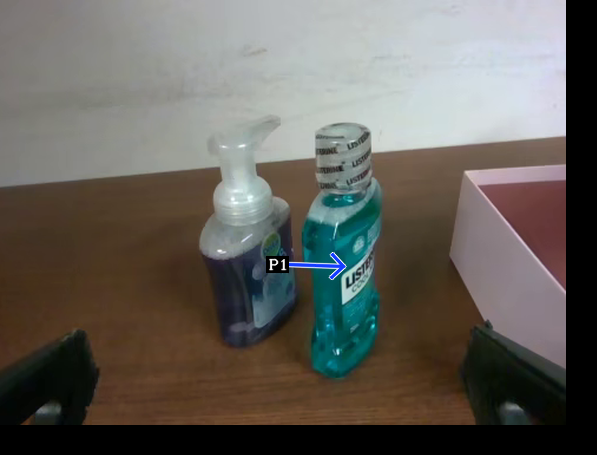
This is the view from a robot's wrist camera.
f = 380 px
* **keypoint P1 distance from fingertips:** 13.1 centimeters.
